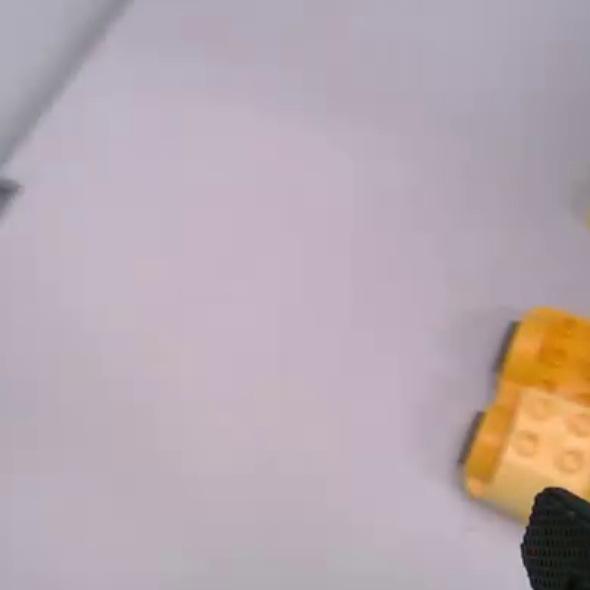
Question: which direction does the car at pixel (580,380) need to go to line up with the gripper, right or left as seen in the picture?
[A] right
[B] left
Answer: [B]

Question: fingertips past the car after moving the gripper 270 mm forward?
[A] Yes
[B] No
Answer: [A]

